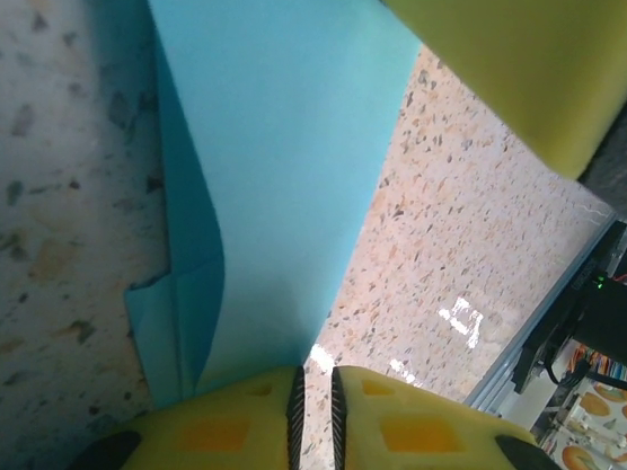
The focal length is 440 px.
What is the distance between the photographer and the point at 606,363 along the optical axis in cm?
37.0

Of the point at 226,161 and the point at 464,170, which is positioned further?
the point at 464,170

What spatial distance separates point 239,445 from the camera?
0.064m

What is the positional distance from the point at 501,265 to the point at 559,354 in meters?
0.233

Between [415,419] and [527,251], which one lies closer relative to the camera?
[415,419]

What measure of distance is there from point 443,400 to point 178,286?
4.7cm

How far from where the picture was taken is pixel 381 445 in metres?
0.062

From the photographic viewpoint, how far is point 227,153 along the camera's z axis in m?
0.057

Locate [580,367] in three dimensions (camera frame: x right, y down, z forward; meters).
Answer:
(0.222, 0.111, 0.366)

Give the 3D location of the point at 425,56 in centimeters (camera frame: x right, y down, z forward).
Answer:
(2.1, -3.4, 8.2)

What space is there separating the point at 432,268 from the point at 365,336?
1.21 inches

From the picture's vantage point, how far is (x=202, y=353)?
7.1cm

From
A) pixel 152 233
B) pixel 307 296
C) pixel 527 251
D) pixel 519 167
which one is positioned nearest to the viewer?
pixel 152 233

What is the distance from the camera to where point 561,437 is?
387.4 cm

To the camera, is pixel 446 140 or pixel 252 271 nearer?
pixel 252 271

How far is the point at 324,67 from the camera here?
63 millimetres

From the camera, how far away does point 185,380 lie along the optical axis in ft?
0.234

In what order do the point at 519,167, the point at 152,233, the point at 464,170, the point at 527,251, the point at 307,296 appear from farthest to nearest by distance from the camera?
the point at 527,251
the point at 519,167
the point at 464,170
the point at 307,296
the point at 152,233

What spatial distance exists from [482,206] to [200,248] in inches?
4.12

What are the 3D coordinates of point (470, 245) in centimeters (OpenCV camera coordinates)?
(5.2, 0.3, 14.6)

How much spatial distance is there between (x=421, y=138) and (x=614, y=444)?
494.8 centimetres

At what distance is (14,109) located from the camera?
39 millimetres

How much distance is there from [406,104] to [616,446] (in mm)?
4970
